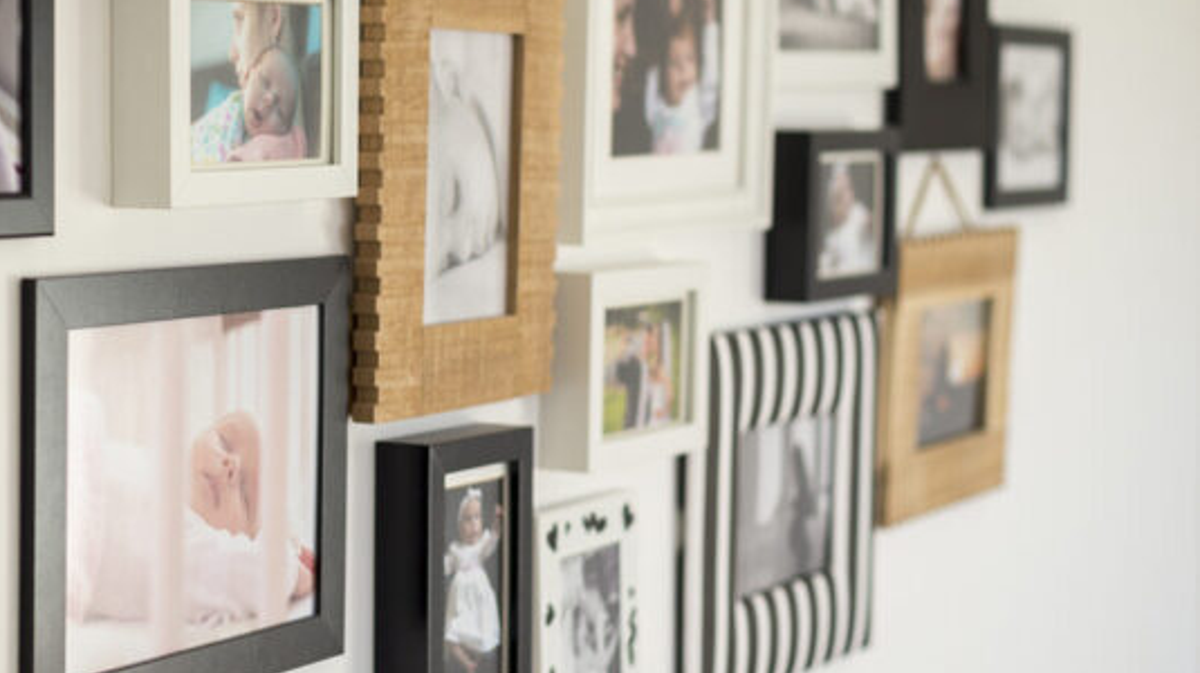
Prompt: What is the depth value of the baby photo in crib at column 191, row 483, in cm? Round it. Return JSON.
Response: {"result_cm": 137}

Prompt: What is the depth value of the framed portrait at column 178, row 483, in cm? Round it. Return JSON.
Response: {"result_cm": 136}

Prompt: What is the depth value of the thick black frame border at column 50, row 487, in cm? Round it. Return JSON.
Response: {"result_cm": 130}

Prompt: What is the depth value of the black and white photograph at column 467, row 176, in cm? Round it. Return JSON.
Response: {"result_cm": 152}

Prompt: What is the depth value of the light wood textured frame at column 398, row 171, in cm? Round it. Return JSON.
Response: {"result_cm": 146}

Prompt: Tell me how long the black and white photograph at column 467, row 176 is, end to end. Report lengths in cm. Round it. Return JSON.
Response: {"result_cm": 14}

